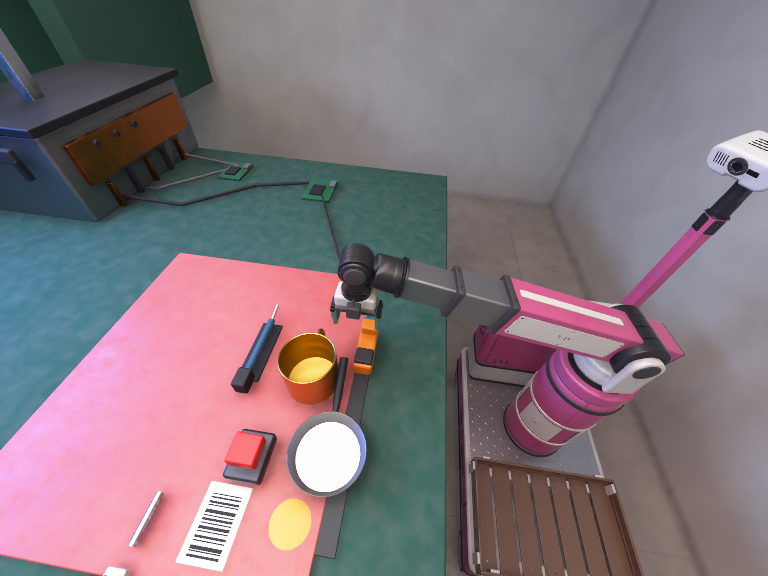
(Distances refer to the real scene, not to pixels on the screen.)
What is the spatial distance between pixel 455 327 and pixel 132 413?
5.280ft

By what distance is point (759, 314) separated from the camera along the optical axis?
1.142 metres

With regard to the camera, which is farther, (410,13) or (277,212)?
(410,13)

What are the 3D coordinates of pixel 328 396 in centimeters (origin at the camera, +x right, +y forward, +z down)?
(-13.9, 78.1, 27.1)

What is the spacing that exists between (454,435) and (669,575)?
910mm

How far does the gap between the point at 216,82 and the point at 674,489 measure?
12.988 feet

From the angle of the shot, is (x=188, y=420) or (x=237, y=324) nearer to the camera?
(x=188, y=420)

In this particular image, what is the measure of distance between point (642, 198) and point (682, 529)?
1629mm

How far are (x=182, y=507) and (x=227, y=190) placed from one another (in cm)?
124.6

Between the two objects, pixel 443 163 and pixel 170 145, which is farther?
pixel 443 163

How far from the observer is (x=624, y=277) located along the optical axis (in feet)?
6.129

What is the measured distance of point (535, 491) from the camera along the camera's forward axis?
114.4 centimetres

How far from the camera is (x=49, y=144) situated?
1030 mm

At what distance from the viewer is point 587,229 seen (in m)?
2.329

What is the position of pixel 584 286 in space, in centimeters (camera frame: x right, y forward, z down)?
(145.5, 226.7, -1.1)

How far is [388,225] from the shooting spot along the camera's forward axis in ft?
4.318

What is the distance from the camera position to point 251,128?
2.872 meters

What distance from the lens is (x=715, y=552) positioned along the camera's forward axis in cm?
117.9

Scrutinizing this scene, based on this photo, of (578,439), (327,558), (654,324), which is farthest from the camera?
(578,439)

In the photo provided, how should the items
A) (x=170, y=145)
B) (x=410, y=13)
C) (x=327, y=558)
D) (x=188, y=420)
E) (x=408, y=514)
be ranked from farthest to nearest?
(x=410, y=13), (x=170, y=145), (x=188, y=420), (x=408, y=514), (x=327, y=558)

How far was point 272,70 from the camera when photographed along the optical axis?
98.78 inches

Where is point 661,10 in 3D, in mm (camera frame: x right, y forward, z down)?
(1657, 1865, -1657)

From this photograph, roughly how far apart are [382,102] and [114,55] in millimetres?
1715
